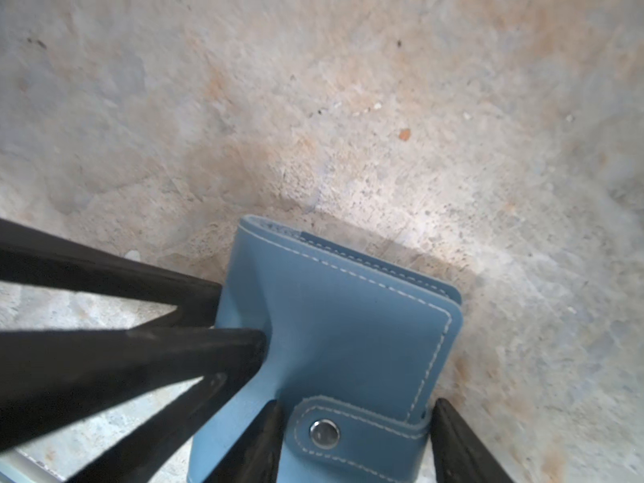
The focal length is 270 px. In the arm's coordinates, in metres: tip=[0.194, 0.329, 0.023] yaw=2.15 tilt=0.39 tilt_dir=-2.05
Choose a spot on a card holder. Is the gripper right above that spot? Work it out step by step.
Card holder: pixel (339, 334)
Spot straight below the gripper: (349, 416)
Error right in the picture ~ -0.001 m
Error up in the picture ~ 0.031 m
Picture right, in the arm's axes = (cos(yaw), sin(yaw)) = (cos(2.15), sin(2.15)) = (-0.547, 0.837)
Picture up, in the arm's axes = (-sin(yaw), cos(yaw)) = (-0.837, -0.547)
Move = error right * picture right + error up * picture up = -0.001 * (-0.547, 0.837) + 0.031 * (-0.837, -0.547) = (-0.025, -0.018) m
Target = tip + move = (0.194, 0.329) + (-0.025, -0.018) = (0.169, 0.311) m
Distance to move = sqrt((-0.025)**2 + (-0.018)**2) = 0.031 m
Lined up (within 0.02 m)? 0.031 >= 0.02, so no
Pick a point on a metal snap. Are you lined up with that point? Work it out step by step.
Metal snap: pixel (324, 433)
Spot straight below the gripper: (349, 416)
Error right in the picture ~ -0.007 m
Error up in the picture ~ 0.001 m
Picture right, in the arm's axes = (cos(yaw), sin(yaw)) = (cos(2.15), sin(2.15)) = (-0.547, 0.837)
Picture up, in the arm's axes = (-sin(yaw), cos(yaw)) = (-0.837, -0.547)
Move = error right * picture right + error up * picture up = -0.007 * (-0.547, 0.837) + 0.001 * (-0.837, -0.547) = (0.003, -0.006) m
Target = tip + move = (0.194, 0.329) + (0.003, -0.006) = (0.197, 0.323) m
Distance to move = sqrt(0.003**2 + (-0.006)**2) = 0.007 m
Lined up (within 0.02 m)? 0.007 < 0.02, so yes
